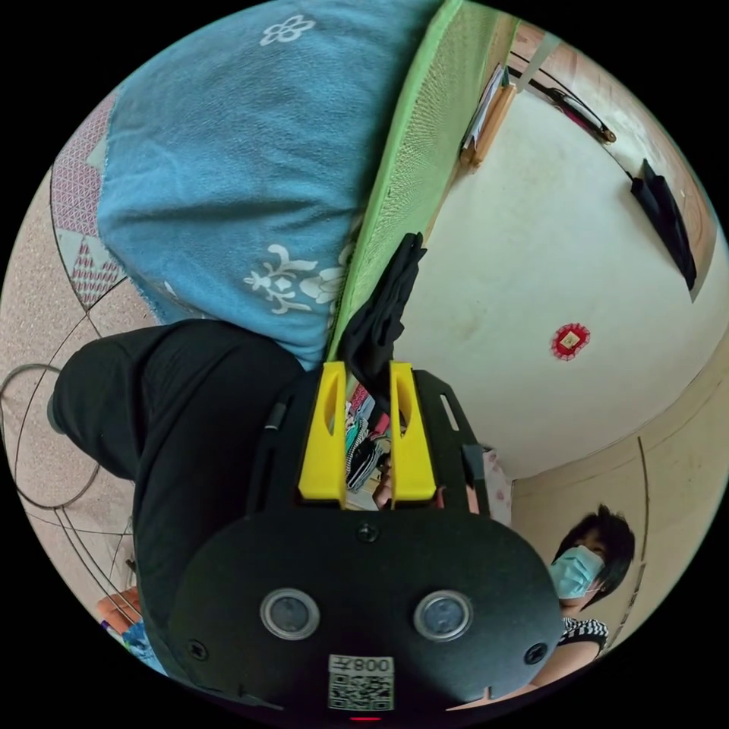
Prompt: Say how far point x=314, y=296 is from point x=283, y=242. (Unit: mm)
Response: 50

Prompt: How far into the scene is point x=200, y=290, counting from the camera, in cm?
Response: 14.2

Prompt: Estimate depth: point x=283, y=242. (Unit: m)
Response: 0.117

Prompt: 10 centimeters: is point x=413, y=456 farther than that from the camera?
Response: no

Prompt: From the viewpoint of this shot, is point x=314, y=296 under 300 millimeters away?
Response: yes

